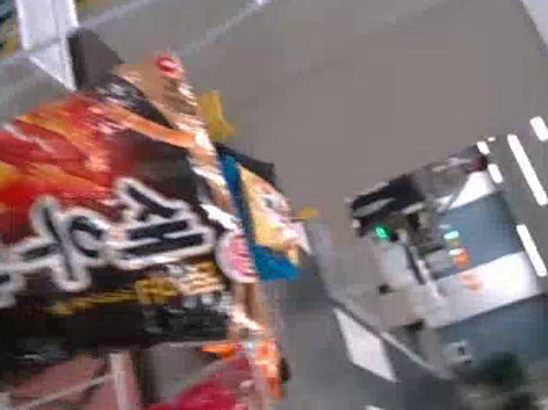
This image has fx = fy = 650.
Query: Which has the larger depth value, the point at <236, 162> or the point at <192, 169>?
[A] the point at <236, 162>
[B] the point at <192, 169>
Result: A
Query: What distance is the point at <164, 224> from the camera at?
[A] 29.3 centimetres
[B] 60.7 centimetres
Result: A
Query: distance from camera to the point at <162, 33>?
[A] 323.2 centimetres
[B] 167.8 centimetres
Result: B
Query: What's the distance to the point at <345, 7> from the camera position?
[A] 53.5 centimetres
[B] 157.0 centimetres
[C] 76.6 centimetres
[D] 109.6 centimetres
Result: B
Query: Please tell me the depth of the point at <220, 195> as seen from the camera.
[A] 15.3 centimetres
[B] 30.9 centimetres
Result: B
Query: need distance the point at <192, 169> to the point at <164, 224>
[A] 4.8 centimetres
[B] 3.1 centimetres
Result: B
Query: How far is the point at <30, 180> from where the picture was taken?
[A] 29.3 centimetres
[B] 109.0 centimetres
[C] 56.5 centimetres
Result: A
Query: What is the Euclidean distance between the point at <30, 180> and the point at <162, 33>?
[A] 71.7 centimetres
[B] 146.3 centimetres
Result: B
